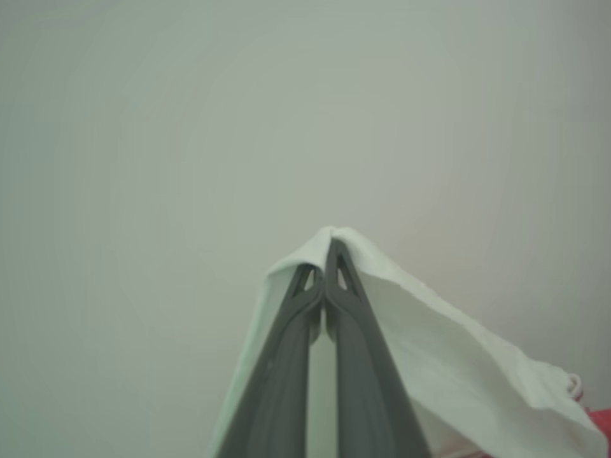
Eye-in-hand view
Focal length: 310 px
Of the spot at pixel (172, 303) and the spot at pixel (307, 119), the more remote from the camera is the spot at pixel (307, 119).
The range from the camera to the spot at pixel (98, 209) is 0.317 m.
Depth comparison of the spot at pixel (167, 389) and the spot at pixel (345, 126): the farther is the spot at pixel (345, 126).
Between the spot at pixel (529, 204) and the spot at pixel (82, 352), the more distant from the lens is the spot at pixel (529, 204).
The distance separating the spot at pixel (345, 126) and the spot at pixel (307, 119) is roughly 0.048 m.
